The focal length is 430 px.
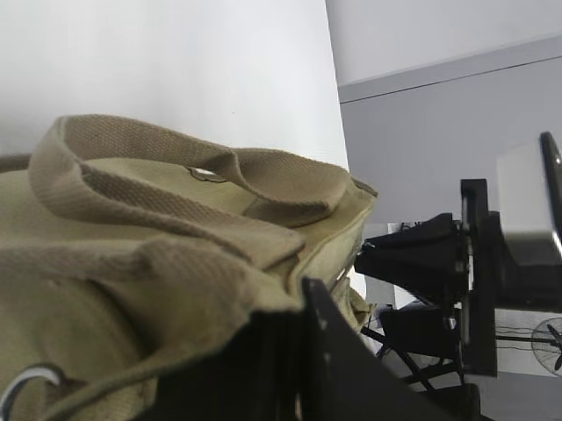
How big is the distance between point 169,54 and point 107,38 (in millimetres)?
45

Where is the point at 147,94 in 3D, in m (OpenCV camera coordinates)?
(-0.079, -0.060, 0.250)

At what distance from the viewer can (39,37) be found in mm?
199

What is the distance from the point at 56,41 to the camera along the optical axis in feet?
0.68

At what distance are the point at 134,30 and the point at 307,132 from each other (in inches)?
9.16

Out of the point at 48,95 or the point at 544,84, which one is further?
the point at 544,84

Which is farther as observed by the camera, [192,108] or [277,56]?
[277,56]

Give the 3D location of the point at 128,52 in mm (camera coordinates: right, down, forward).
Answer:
(-86, -81, 240)

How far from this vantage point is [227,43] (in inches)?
12.74

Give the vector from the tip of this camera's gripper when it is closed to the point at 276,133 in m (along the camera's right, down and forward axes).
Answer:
(-0.009, -0.090, 0.267)

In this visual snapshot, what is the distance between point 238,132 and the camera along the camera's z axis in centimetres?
33.1

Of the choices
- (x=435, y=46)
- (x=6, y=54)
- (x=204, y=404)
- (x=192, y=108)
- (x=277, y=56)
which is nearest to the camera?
(x=204, y=404)

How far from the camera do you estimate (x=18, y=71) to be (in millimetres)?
192

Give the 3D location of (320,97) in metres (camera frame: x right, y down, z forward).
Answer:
(0.041, -0.112, 0.480)

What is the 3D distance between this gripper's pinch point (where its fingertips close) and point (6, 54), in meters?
0.17

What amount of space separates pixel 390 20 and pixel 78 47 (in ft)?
1.60

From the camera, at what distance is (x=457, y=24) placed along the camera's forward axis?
0.57 metres

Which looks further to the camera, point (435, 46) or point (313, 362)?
point (435, 46)

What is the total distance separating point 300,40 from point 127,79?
24.6 cm

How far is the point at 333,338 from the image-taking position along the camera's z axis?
0.279ft

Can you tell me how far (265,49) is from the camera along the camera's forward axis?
376 mm

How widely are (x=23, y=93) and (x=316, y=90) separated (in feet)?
1.06

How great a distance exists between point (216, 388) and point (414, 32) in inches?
24.26

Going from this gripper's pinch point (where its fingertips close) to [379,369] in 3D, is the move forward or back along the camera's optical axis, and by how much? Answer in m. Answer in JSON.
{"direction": "back", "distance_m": 0.044}

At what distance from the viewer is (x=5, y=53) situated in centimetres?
18.7

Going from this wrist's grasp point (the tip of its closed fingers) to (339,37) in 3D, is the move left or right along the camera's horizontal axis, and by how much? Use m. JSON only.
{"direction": "right", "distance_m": 0.080}

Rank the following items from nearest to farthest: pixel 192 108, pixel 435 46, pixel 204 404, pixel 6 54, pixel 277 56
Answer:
1. pixel 204 404
2. pixel 6 54
3. pixel 192 108
4. pixel 277 56
5. pixel 435 46
